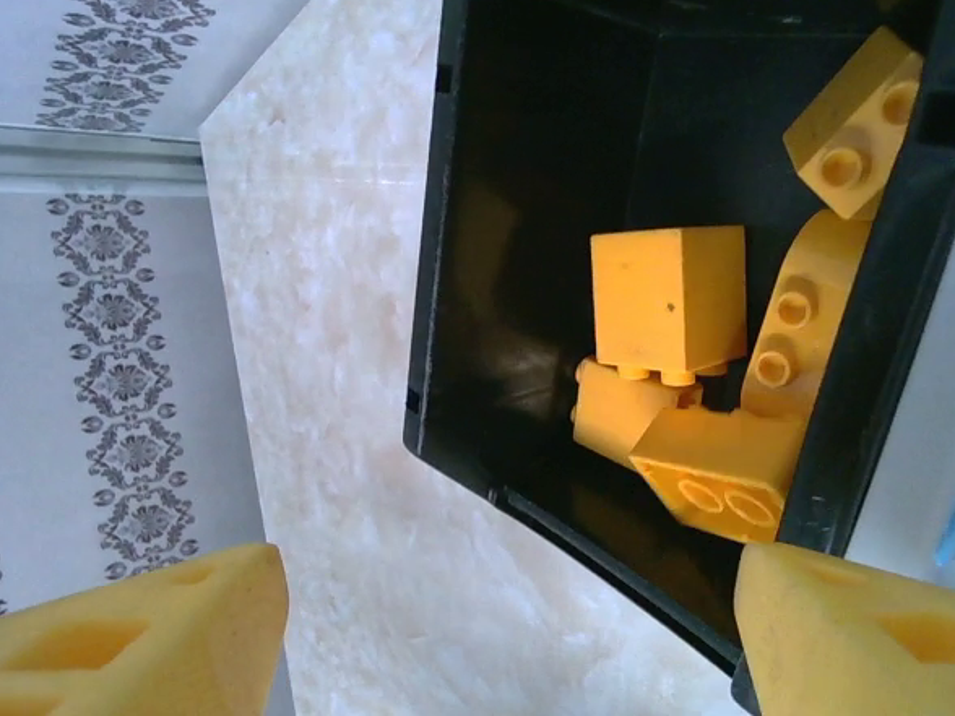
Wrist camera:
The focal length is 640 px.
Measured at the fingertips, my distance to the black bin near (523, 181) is 4.6 in.
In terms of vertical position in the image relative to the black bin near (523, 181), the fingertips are further down.
